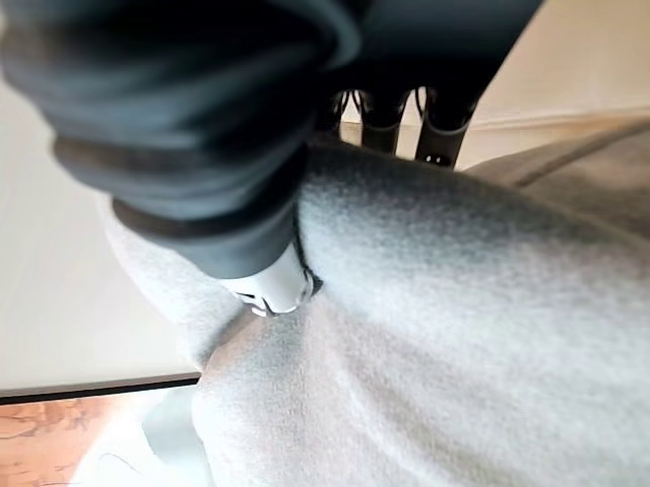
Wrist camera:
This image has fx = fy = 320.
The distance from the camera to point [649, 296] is 6.8 centimetres.
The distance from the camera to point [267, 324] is 12.0 centimetres.
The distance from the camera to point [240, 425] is 12.4 centimetres.
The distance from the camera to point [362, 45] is 6.8 centimetres.
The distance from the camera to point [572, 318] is 7.1 centimetres.
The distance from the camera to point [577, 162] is 11.1 centimetres.
